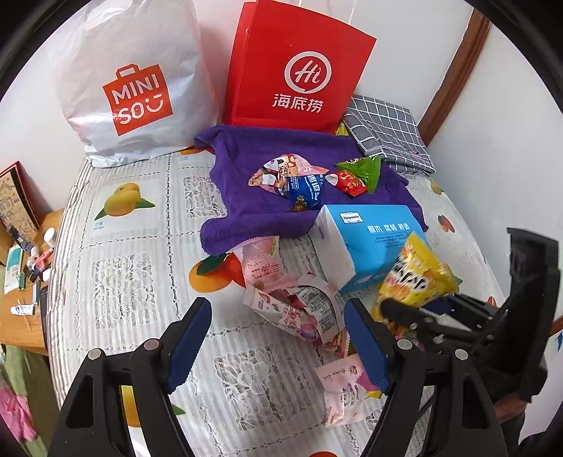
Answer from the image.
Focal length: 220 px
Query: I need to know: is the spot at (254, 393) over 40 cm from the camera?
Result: nope
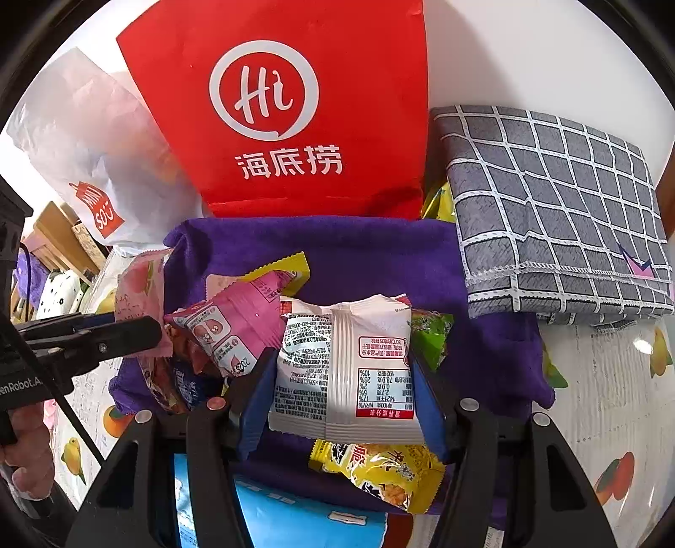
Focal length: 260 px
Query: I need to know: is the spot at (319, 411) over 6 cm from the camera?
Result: yep
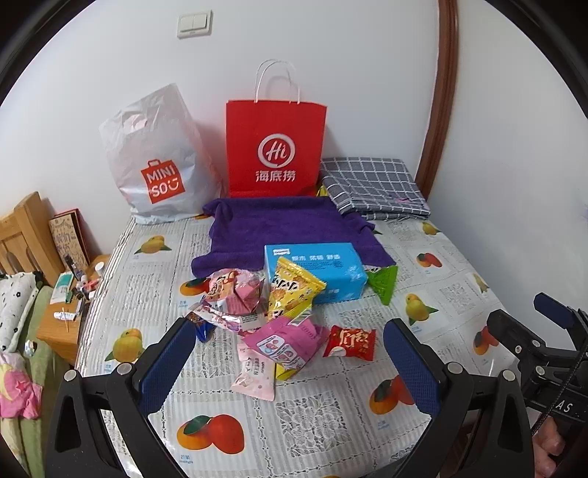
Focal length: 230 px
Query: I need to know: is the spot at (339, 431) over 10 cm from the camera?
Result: yep
